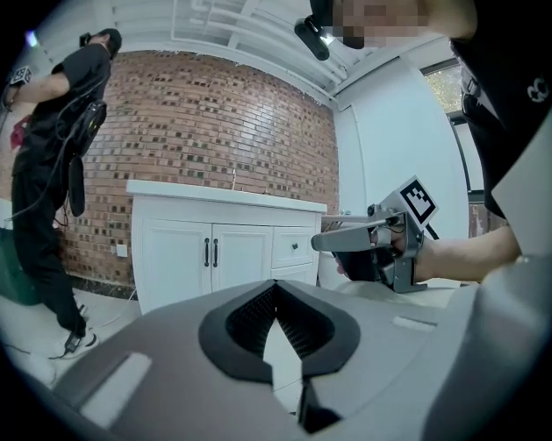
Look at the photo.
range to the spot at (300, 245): 76.0 centimetres
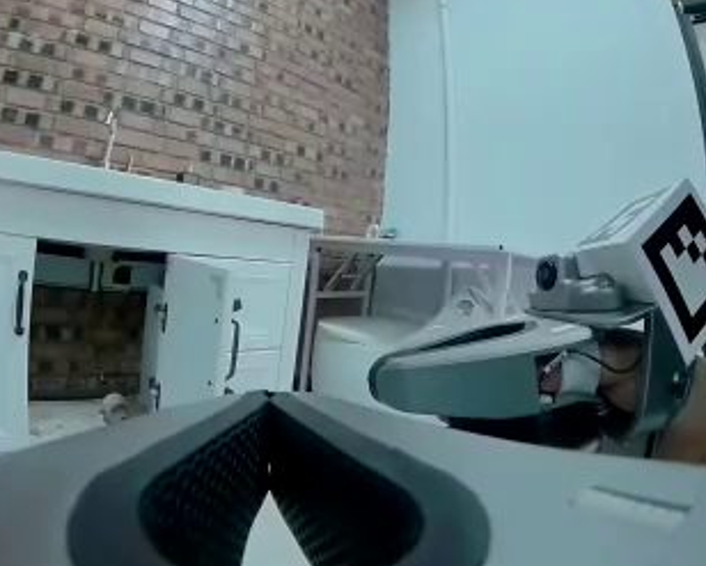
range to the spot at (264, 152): 130.6 centimetres
